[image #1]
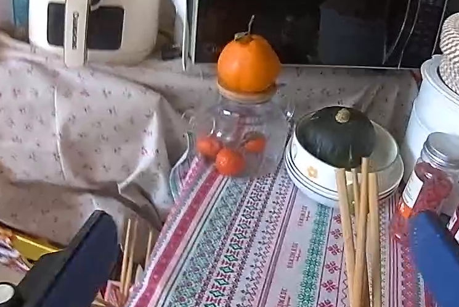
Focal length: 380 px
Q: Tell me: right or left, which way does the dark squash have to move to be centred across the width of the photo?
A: left
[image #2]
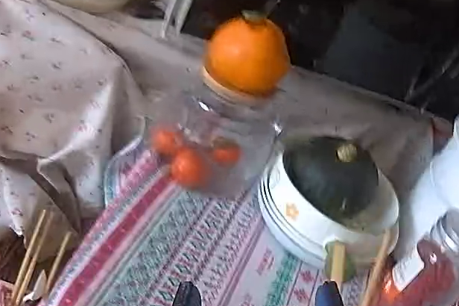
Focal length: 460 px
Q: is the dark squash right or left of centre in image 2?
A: right
